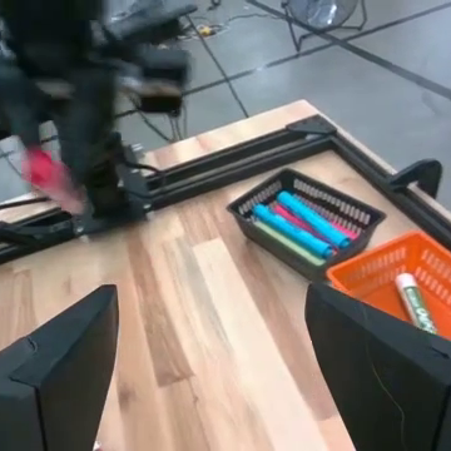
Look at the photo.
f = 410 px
Which way could the light blue marker @ (320, 224) slide in the image and risk hitting the green marker @ (406, 282), right or left?
right
A vertical line sweeps across the photo from right to left. Which does it reach last, the green marker @ (406, 282) or the light blue marker @ (320, 224)?
the light blue marker
